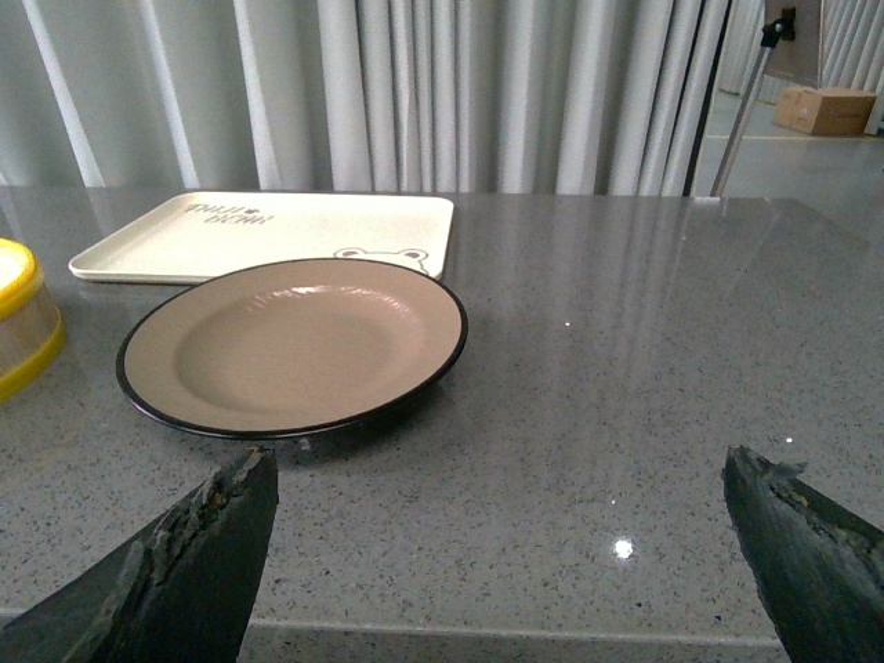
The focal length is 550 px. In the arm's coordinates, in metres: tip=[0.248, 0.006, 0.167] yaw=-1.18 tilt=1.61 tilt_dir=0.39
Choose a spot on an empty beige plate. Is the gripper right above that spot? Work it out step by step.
Empty beige plate: at (180, 399)
Spot straight below the gripper: below the image
Gap right in the image ≈ -0.163 m
Gap up in the image ≈ 0.183 m
Image right, in the arm's axes = (cos(yaw), sin(yaw)) = (cos(-1.18), sin(-1.18)) = (0.381, -0.925)
Image up, in the arm's axes = (-sin(yaw), cos(yaw)) = (0.925, 0.381)
Move = gap right × image right + gap up × image up = -0.163 × (0.381, -0.925) + 0.183 × (0.925, 0.381) = (0.107, 0.220) m
New position = tip + move = (0.248, 0.006) + (0.107, 0.220) = (0.355, 0.226) m
Length of the move = √(0.107² + 0.220²) = 0.245 m
Lined up (within 0.02 m)? 0.245 ≥ 0.02, so no
